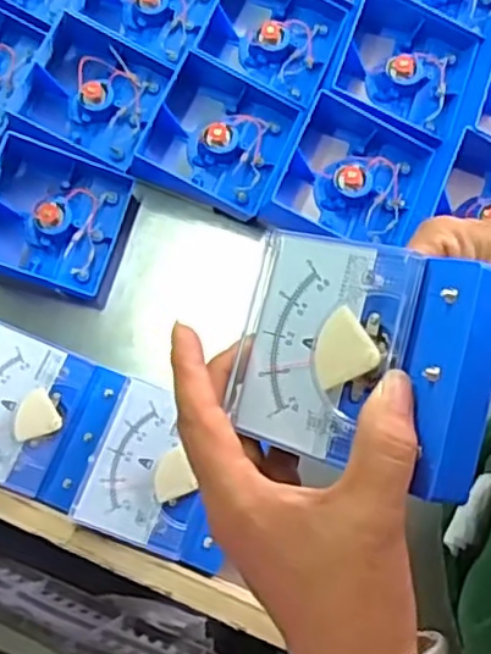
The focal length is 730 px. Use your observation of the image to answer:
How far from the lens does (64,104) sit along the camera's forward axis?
0.54 meters

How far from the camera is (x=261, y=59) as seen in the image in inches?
20.75

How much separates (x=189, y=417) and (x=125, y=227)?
272 millimetres

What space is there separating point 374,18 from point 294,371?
344 mm

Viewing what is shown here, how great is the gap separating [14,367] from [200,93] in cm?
24.2

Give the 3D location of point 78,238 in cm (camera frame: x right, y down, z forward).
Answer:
(-11.5, -6.3, 49.7)

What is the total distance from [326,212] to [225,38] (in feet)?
0.54

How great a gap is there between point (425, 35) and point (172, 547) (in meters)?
0.40

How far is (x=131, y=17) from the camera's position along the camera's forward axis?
54.6 centimetres

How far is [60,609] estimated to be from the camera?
816mm

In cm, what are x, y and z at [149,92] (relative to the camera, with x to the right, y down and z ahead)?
(-7.2, -17.8, 53.1)

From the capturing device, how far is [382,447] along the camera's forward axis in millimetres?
261

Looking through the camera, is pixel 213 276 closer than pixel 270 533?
No

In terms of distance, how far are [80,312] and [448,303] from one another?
1.025 ft

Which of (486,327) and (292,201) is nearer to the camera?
(486,327)

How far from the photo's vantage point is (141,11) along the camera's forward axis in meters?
0.53

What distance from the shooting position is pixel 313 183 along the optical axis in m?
0.51

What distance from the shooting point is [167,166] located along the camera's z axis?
20.83 inches

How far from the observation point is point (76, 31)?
0.52 m

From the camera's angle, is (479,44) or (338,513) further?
(479,44)

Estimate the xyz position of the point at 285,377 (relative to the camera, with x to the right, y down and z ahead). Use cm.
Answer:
(1.7, 2.0, 31.2)
